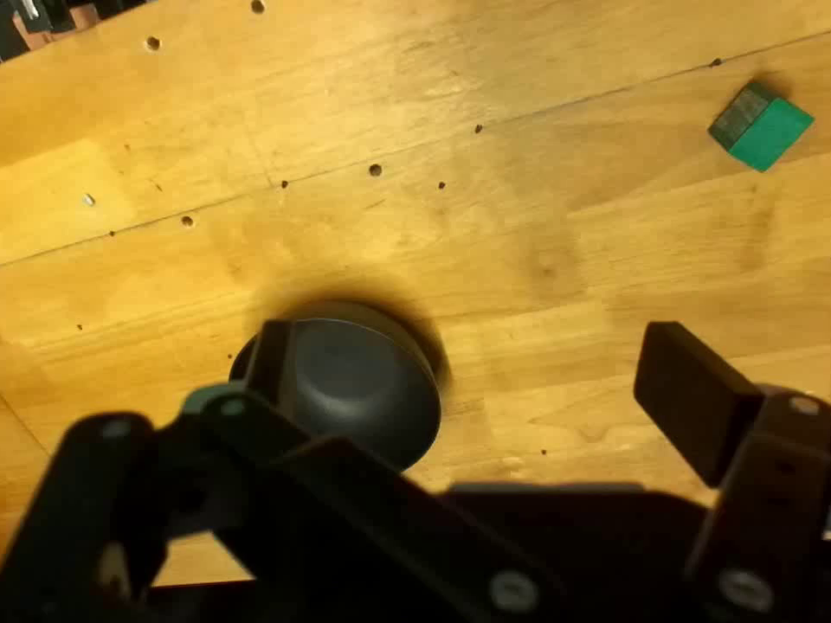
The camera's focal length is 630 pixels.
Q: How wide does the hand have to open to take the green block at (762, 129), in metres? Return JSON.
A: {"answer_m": 0.046}
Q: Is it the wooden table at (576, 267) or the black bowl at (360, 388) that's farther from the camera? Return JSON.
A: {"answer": "black bowl"}
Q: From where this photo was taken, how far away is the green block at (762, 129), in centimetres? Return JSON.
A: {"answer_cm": 37.7}
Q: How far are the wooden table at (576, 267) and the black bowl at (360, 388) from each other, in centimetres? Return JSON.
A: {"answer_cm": 21.4}
